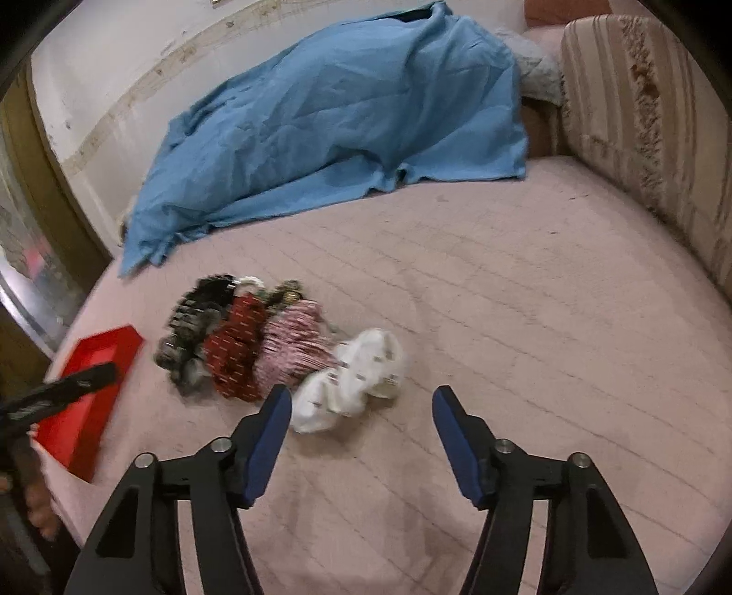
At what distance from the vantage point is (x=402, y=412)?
185 mm

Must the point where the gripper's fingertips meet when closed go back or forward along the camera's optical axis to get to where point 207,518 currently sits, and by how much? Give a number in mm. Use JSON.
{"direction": "back", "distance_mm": 84}

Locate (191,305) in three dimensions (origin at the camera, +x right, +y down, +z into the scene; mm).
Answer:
(-199, -12, 287)

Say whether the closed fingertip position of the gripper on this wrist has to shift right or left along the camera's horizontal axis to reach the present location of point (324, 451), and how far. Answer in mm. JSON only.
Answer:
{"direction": "left", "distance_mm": 26}

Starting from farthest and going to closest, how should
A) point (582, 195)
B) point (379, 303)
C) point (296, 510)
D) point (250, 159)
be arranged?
point (250, 159)
point (582, 195)
point (379, 303)
point (296, 510)

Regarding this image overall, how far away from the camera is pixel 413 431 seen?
0.568ft

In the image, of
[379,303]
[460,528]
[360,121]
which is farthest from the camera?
[360,121]

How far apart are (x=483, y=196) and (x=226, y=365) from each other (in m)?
0.382

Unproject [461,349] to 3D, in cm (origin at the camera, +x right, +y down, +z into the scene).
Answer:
(7.7, 2.7, 20.5)

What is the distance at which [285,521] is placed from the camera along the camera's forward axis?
0.145 meters

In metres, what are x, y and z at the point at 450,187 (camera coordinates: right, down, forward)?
(0.140, -0.200, 0.392)

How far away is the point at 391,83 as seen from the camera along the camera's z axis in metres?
0.350

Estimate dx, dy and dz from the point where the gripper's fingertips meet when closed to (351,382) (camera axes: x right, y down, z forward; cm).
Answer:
(-0.6, 0.0, 2.2)

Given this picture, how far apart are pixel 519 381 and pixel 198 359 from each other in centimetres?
27.1

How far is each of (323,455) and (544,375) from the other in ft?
0.548

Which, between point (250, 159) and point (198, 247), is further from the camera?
point (198, 247)

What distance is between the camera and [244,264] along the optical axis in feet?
1.267

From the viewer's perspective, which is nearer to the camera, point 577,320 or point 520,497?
point 520,497

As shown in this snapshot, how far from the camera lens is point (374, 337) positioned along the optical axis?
0.556 feet

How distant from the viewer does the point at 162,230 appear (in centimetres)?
53.9

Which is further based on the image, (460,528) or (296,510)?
(296,510)

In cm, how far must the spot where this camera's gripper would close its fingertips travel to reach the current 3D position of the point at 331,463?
7.9

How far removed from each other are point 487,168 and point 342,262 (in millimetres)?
311

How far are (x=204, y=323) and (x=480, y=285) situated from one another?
265mm

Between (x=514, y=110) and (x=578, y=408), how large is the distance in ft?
1.573

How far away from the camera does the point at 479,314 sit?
0.222 metres

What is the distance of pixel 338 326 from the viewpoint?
257 mm
